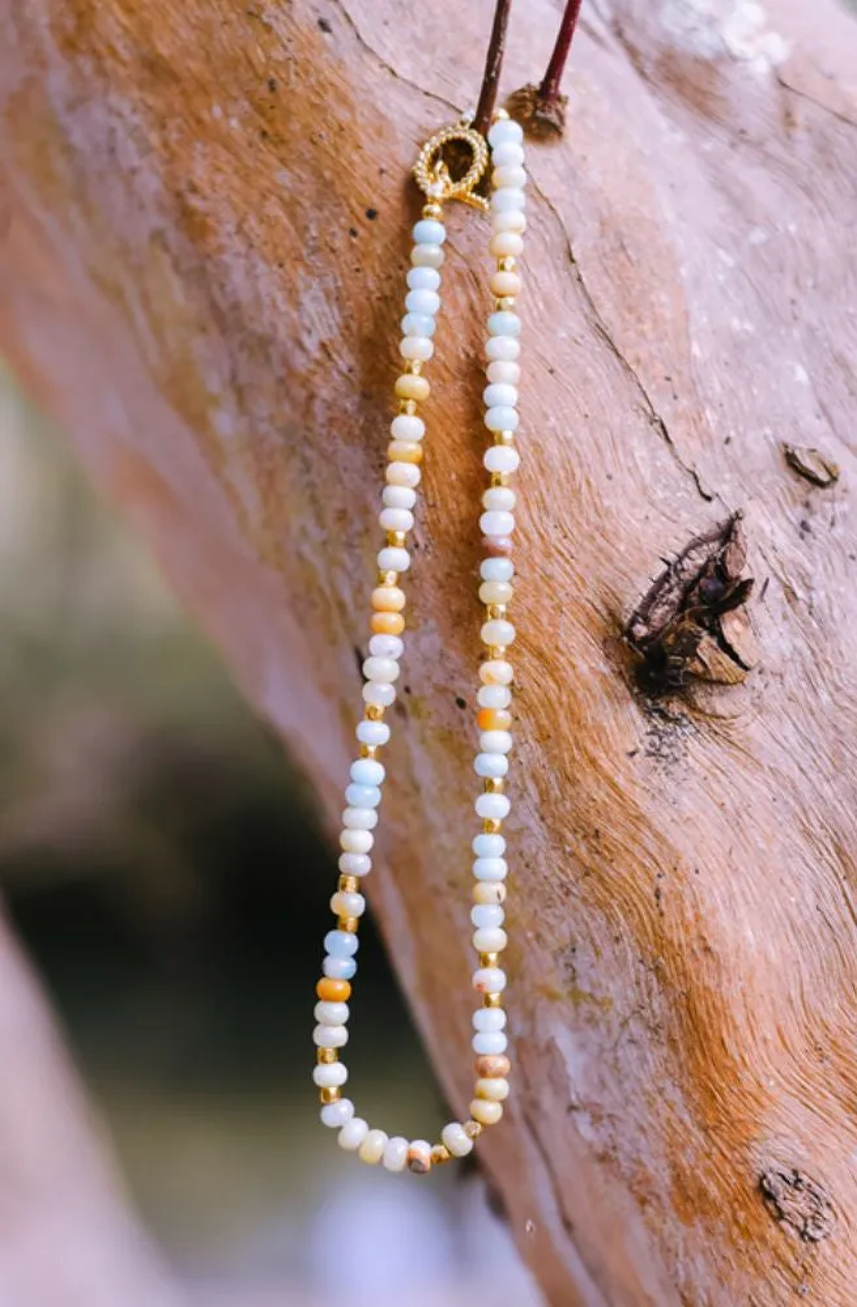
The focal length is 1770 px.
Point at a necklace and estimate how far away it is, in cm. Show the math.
Position in the image: (391, 646)
Opposite edges: (406, 1163), (501, 113)
Apparent span = √((501 − 406)² + (1163 − 113)²) = 1054 px
True span ≈ 20.6 cm
Distance from the camera = focal length × true span ÷ apparent span = 1770 × 20.6 ÷ 1054 = 34.6 cm
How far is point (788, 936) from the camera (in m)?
0.337
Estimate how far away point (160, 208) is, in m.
0.360
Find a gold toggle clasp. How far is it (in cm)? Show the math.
Position in the image: (440, 173)
Opposite edges: (442, 203), (463, 122)
Apparent span = √((463 − 442)² + (203 − 122)²) = 84 px
True span ≈ 1.6 cm
Distance from the camera = focal length × true span ÷ apparent span = 1770 × 1.6 ÷ 84 = 33.7 cm
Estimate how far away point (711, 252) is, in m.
0.366
